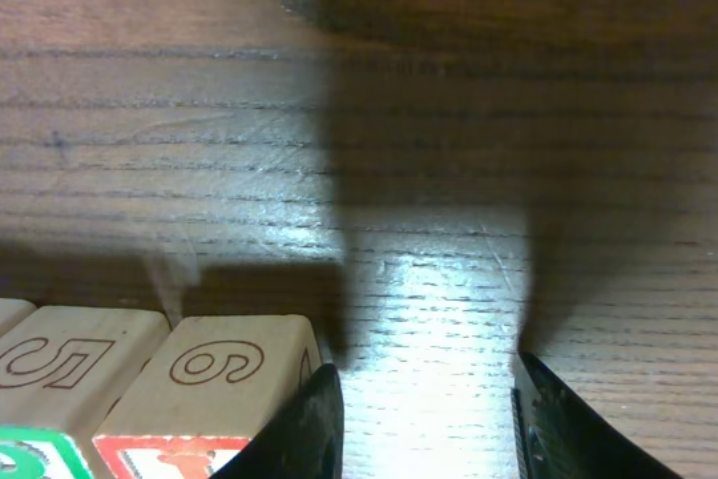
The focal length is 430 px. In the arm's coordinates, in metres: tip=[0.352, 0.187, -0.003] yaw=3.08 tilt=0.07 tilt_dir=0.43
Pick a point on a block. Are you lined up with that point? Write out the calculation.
Block: pixel (230, 365)
Where the gripper would land: (415, 374)
Gap right in the image ≈ -0.035 m
Gap up in the image ≈ 0.014 m
Image right, in the arm's axes = (cos(yaw), sin(yaw)) = (cos(3.08), sin(3.08)) = (-0.998, 0.062)
Image up, in the arm's axes = (-sin(yaw), cos(yaw)) = (-0.062, -0.998)
Move = gap right · image right + gap up · image up = -0.035 · (-0.998, 0.062) + 0.014 · (-0.062, -0.998) = (0.034, -0.016) m
Goal = tip + move = (0.352, 0.187) + (0.034, -0.016) = (0.386, 0.171) m
Distance to move = √(0.034² + (-0.016)²) = 0.038 m
Lined up (within 0.02 m)? 0.038 ≥ 0.02, so no
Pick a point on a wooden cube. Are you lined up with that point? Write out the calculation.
Wooden cube: pixel (12, 310)
Where the gripper would land: (415, 374)
Gap right in the image ≈ -0.089 m
Gap up in the image ≈ 0.016 m
Image right, in the arm's axes = (cos(yaw), sin(yaw)) = (cos(3.08), sin(3.08)) = (-0.998, 0.062)
Image up, in the arm's axes = (-sin(yaw), cos(yaw)) = (-0.062, -0.998)
Move = gap right · image right + gap up · image up = -0.089 · (-0.998, 0.062) + 0.016 · (-0.062, -0.998) = (0.088, -0.021) m
Goal = tip + move = (0.352, 0.187) + (0.088, -0.021) = (0.440, 0.166) m
Distance to move = √(0.088² + (-0.021)²) = 0.090 m
Lined up (within 0.02 m)? 0.090 ≥ 0.02, so no
